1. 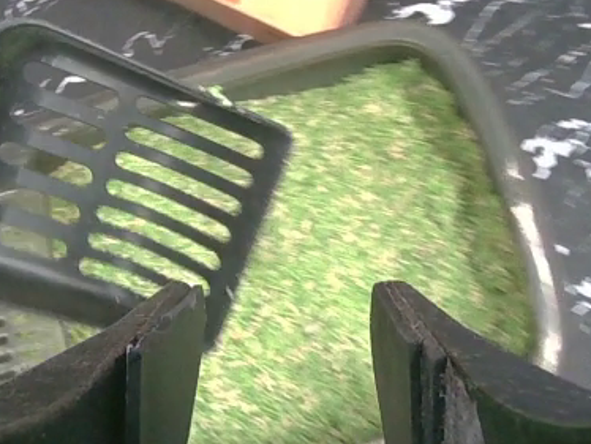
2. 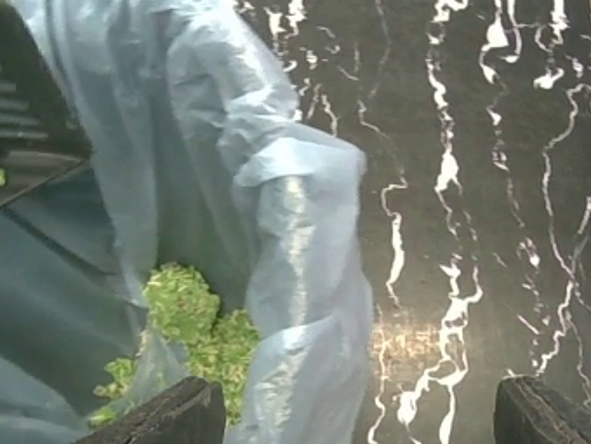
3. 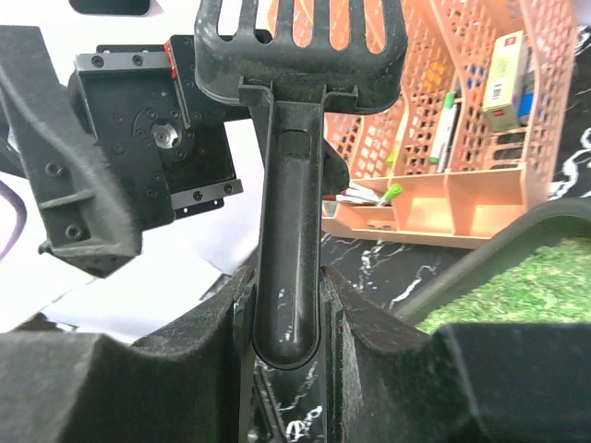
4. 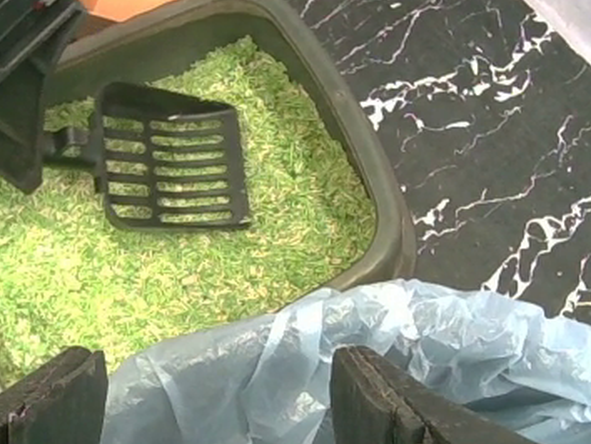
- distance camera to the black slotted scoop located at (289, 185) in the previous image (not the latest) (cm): 14.1
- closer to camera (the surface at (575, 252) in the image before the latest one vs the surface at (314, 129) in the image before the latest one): surface at (314, 129) in the image before the latest one
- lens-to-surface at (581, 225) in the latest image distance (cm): 52.0
